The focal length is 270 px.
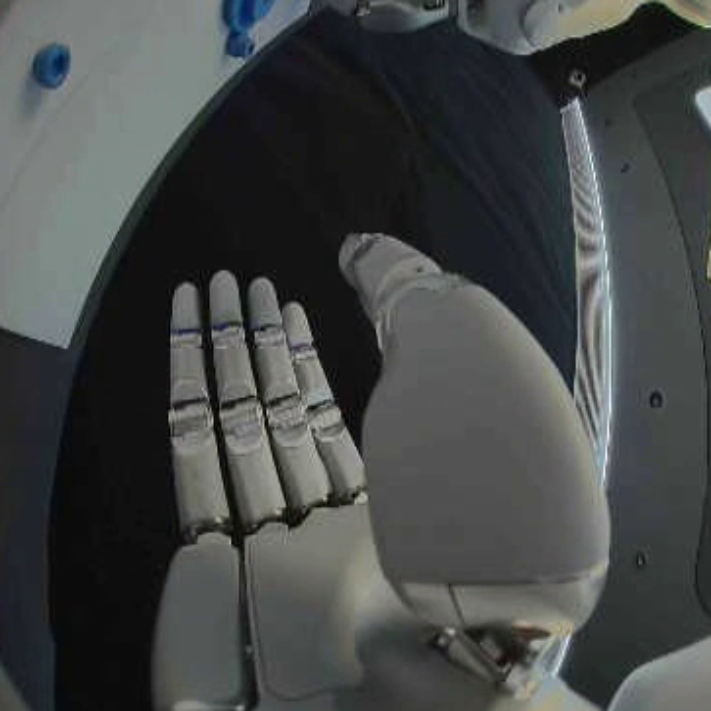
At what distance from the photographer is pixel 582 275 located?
1.195 m

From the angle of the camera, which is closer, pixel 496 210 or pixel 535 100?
pixel 496 210

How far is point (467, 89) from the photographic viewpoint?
3.088ft

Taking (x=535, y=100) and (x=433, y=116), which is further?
(x=535, y=100)

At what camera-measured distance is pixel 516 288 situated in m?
0.947

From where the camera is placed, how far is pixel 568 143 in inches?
54.33

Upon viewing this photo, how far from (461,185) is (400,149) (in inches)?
11.37

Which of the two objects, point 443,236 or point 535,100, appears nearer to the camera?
point 443,236

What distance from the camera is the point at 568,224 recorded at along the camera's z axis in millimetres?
1254

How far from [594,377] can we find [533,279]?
0.628 m

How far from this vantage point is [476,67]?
39.77 inches

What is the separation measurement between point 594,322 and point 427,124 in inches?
49.96

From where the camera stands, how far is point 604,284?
1095 mm

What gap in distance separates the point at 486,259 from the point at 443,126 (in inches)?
18.11

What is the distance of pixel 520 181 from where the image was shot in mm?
1046

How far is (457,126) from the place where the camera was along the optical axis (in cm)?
87.8

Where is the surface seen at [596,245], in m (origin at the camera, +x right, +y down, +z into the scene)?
(1.497, -0.551, 1.154)

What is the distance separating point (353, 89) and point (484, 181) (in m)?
0.622

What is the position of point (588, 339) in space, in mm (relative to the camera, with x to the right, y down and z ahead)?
(1310, -64, 1120)

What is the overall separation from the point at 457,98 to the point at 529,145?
2.056 feet

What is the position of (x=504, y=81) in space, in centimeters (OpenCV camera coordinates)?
(89.7, -138.0, 112.1)
